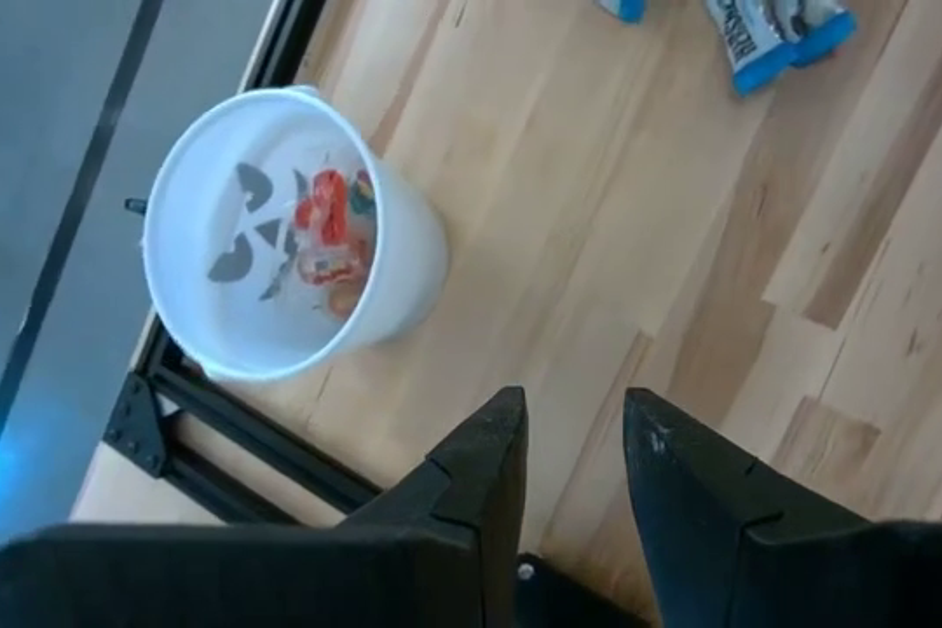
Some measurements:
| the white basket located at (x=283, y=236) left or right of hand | left |
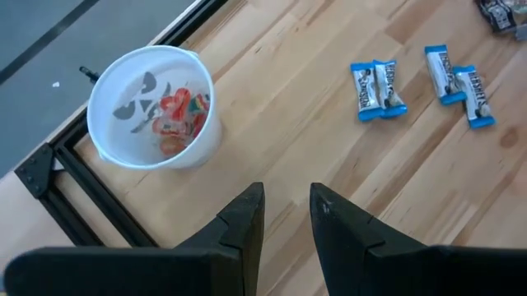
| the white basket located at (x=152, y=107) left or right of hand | left |
